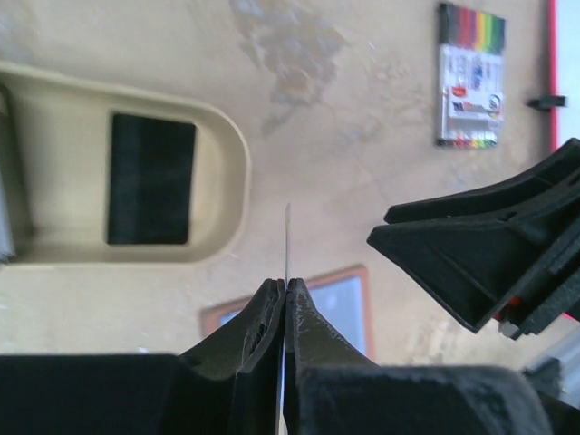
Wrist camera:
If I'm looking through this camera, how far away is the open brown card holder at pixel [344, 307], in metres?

0.359 m

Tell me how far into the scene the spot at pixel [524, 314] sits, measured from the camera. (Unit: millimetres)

194 mm

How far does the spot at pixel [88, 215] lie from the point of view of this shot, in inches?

9.8 in

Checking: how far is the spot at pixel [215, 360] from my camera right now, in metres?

0.072 m

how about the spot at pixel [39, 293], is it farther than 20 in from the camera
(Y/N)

N

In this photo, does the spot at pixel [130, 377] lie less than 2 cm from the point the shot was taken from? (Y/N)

N

